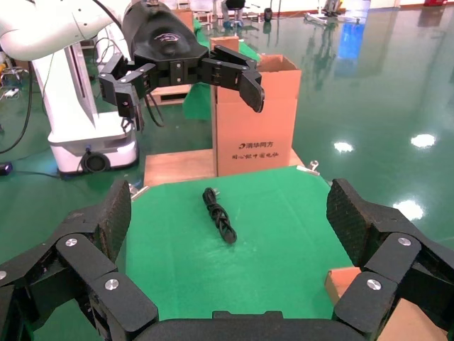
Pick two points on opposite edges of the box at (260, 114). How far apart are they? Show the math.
Physical size ≈ 35.4 cm
Opposite edges: (214, 117), (295, 113)
Size in the image = √((295 - 214)² + (117 - 113)²) = 81 px
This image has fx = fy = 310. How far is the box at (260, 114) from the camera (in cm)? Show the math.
Distance = focal length · physical size / size in the image = 310 · 35.4 / 81 = 135.5 cm
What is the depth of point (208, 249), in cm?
74.5
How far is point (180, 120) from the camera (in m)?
2.54
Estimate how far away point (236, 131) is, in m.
1.38
